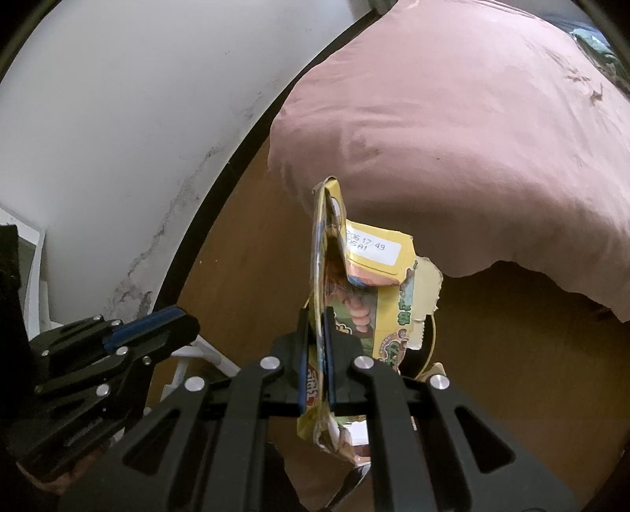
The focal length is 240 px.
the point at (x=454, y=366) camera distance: 19.2in.
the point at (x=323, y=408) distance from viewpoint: 3.7in.
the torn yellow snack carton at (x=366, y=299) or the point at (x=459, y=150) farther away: The point at (x=459, y=150).
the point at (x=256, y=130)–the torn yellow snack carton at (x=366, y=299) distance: 42.1in.
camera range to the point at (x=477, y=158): 9.1in.
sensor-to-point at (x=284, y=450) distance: 21.3in.
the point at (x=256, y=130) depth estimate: 37.9in.
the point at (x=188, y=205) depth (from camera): 33.0in.
